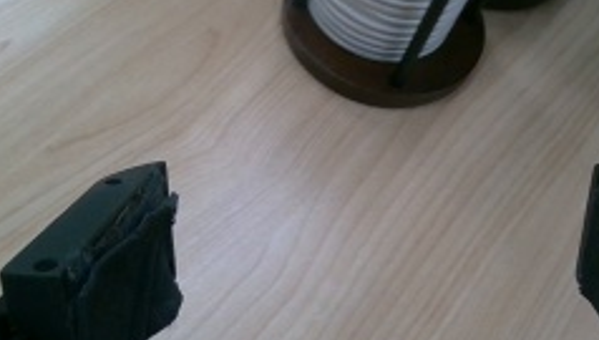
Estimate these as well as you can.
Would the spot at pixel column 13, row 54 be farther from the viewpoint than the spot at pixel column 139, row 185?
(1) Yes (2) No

1

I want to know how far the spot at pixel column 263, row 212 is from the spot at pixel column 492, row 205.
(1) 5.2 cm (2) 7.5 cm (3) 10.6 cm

3

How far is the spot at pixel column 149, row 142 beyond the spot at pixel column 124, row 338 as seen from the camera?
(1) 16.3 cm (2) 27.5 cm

1

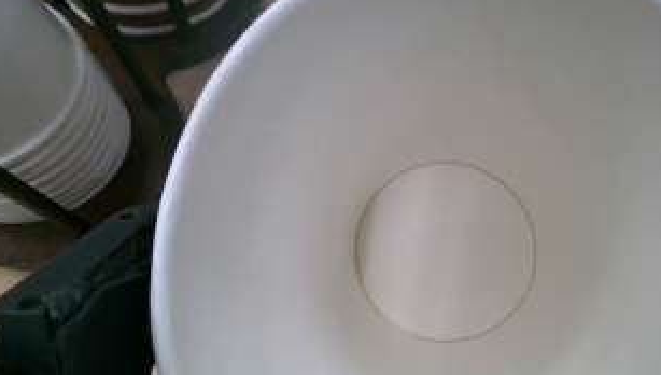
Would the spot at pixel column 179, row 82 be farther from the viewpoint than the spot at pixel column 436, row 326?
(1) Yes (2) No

1

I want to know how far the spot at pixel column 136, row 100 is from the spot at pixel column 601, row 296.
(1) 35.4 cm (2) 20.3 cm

2

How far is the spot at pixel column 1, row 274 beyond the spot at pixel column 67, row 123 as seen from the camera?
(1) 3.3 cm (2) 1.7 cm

1

